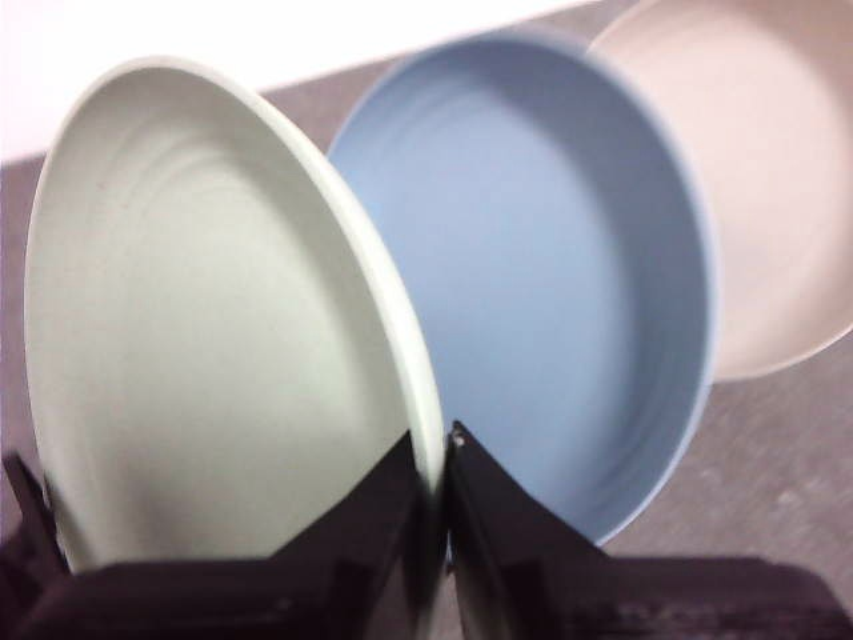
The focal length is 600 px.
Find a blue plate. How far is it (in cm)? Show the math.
Location: (560, 295)
Opposite edges: (453, 43), (653, 496)
Apparent span = sqrt((653 - 453)^2 + (496 - 43)^2) = 495 px
Physical span: about 18.6 cm
Distance from the camera = focal length * physical span / apparent span = 600 * 18.6 / 495 = 22.5 cm
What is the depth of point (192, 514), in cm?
20.0
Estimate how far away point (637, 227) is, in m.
0.21
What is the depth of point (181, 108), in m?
0.16
